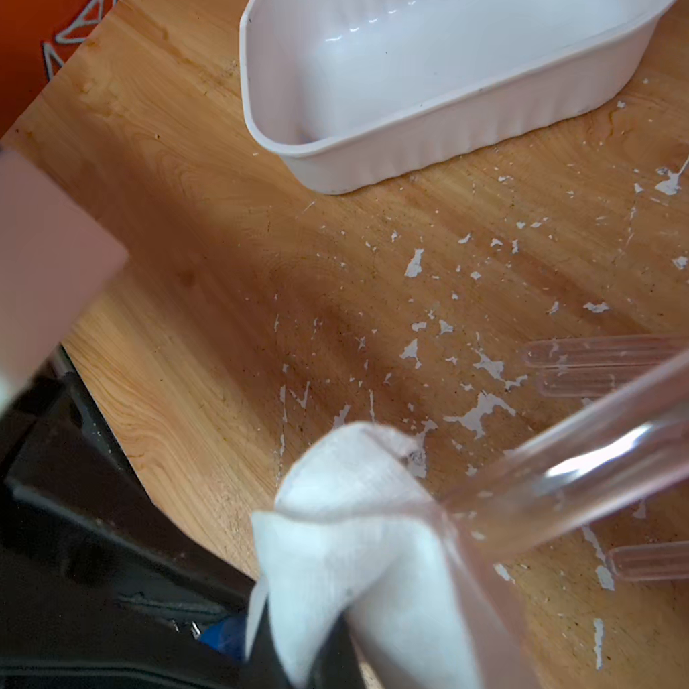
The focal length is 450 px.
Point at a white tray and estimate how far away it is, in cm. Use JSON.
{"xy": [412, 55], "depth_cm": 33.6}
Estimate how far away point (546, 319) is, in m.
0.252
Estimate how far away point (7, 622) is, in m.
0.094
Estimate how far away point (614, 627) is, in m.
0.204
